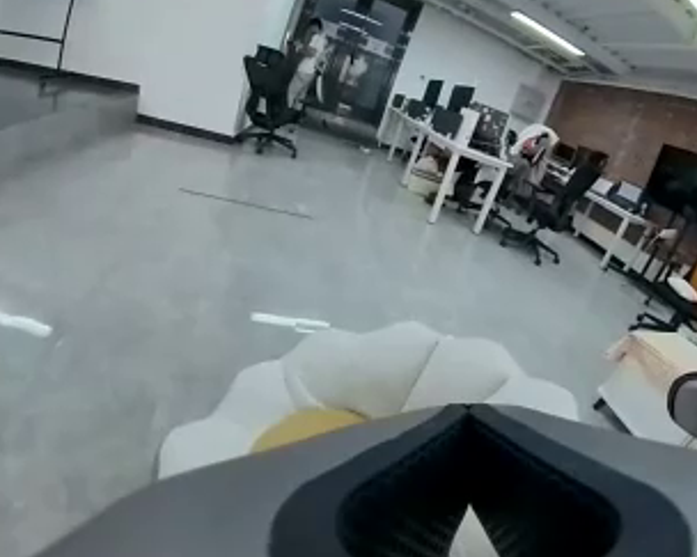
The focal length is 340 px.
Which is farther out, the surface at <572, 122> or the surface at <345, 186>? the surface at <572, 122>
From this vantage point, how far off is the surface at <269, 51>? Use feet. 9.1 ft
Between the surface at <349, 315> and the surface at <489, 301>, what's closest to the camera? the surface at <349, 315>
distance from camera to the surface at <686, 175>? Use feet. 7.5 ft
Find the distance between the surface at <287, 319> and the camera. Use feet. 4.9 ft
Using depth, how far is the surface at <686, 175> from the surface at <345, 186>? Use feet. 11.6 ft
